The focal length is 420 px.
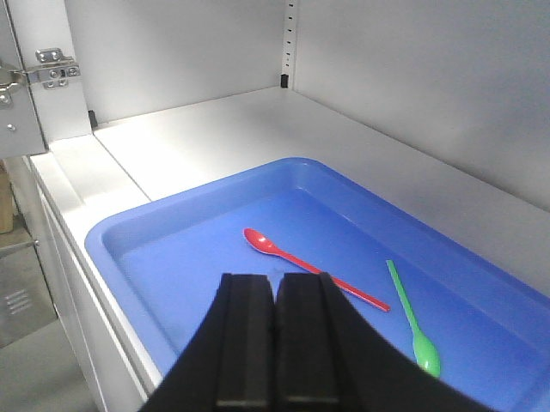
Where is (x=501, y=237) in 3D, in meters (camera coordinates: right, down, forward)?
(0.238, 0.046, 0.448)

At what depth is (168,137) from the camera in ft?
1.94

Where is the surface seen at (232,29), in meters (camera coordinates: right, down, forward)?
(-0.065, -0.259, 0.672)

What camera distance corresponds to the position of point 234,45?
27.07 inches

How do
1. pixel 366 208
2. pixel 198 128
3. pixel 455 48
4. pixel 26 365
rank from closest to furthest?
pixel 366 208 → pixel 455 48 → pixel 198 128 → pixel 26 365

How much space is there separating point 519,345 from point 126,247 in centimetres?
32.6

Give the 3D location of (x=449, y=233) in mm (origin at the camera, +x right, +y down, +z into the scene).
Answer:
(183, 42, 444)

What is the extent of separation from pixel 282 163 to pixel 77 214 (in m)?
0.22

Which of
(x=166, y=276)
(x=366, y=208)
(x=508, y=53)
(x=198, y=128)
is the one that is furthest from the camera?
(x=198, y=128)

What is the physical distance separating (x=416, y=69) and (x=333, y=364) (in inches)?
21.90

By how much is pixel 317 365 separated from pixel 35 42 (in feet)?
1.65

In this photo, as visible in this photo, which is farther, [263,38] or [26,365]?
[26,365]

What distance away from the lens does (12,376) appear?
3.969 feet

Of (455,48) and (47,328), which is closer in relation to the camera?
(455,48)

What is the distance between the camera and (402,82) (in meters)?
0.59

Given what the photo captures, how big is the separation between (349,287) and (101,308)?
0.21 m

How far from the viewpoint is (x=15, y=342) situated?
1.30 metres

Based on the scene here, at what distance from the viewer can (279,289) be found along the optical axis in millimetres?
110

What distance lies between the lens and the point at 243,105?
2.327ft

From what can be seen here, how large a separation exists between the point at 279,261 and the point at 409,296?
0.11 meters

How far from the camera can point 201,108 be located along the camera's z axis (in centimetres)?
68.4

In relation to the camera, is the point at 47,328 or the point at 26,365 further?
the point at 47,328

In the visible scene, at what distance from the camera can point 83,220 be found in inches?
16.70
